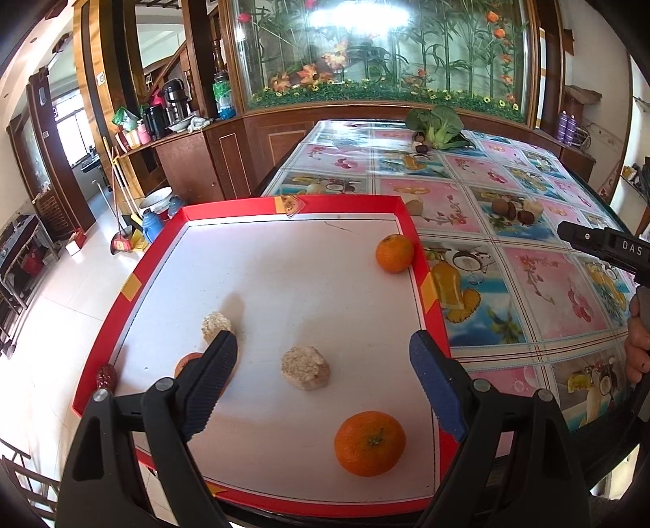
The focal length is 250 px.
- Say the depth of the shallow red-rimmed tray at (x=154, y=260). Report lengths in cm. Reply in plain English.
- In this image, the depth of the shallow red-rimmed tray at (x=154, y=260) is roughly 21.6 cm.
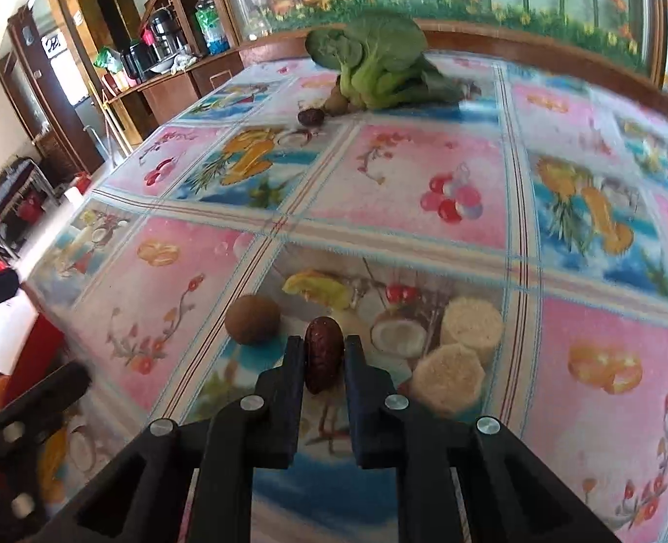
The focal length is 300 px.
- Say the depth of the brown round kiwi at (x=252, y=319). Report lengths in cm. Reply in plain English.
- In this image, the depth of the brown round kiwi at (x=252, y=319) is roughly 12.7 cm.
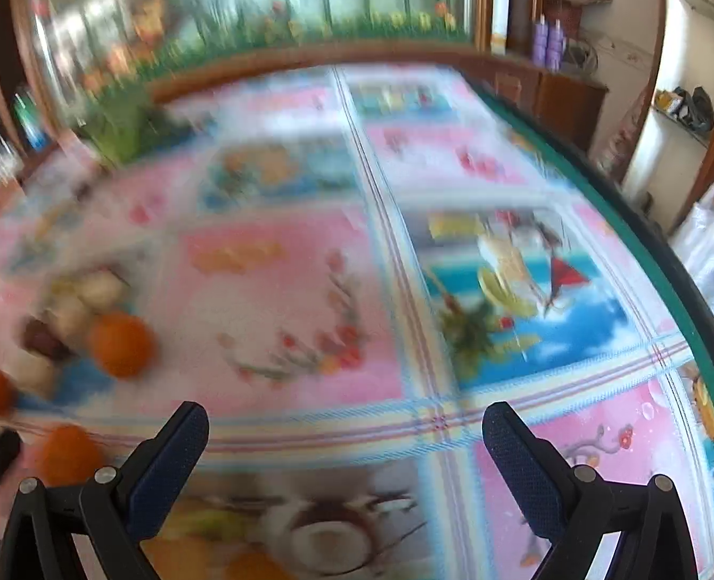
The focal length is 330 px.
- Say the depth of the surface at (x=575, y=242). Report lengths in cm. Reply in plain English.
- In this image, the depth of the surface at (x=575, y=242) is roughly 18.3 cm.
